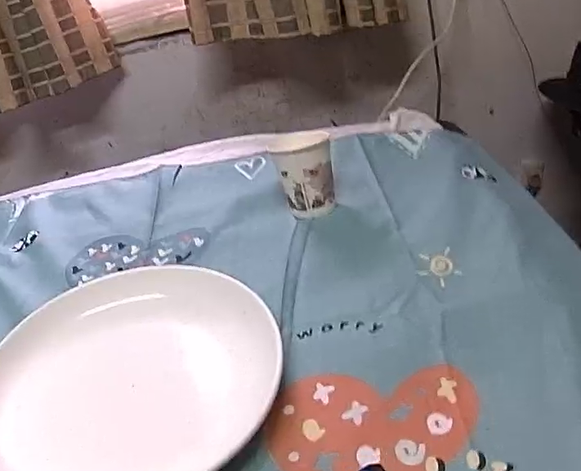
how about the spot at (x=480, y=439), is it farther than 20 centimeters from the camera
yes
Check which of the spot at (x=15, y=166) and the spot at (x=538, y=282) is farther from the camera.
the spot at (x=15, y=166)
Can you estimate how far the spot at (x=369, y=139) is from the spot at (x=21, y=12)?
77.5 centimeters
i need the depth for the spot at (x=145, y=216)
60.7 centimeters
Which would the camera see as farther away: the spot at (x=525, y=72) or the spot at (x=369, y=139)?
the spot at (x=525, y=72)
